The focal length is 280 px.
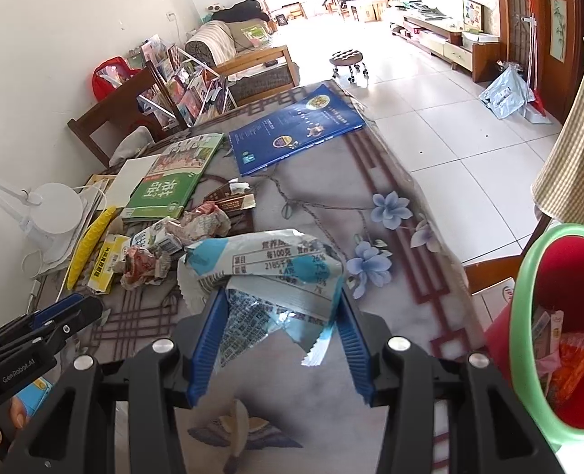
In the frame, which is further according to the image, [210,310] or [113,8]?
[113,8]

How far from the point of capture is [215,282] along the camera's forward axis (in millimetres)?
122

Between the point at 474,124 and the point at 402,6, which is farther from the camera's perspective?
the point at 402,6

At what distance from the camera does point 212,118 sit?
0.71 meters

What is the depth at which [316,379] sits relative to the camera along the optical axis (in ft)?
0.86

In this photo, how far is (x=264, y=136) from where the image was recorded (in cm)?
54.7

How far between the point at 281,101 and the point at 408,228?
486mm

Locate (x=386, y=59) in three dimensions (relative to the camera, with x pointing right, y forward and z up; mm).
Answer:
(1007, 2374, 1833)

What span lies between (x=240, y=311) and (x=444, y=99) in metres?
2.25

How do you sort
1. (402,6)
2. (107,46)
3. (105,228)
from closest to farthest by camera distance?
(105,228)
(107,46)
(402,6)

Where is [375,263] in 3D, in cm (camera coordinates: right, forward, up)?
(9.9, 32.3, -3.2)

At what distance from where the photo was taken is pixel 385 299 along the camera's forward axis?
293mm

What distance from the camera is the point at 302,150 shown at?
0.49 meters

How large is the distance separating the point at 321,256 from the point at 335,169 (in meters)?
0.35

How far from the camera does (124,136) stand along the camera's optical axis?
929mm

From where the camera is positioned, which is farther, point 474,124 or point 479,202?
point 474,124

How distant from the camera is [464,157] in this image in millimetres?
1329

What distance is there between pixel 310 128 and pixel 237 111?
0.28 metres

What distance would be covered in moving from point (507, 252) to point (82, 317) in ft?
4.43

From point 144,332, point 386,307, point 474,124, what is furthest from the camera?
point 474,124

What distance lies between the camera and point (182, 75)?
1379mm

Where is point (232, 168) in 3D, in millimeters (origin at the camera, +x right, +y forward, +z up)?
(-115, 527, 134)

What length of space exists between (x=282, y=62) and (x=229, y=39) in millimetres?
1036
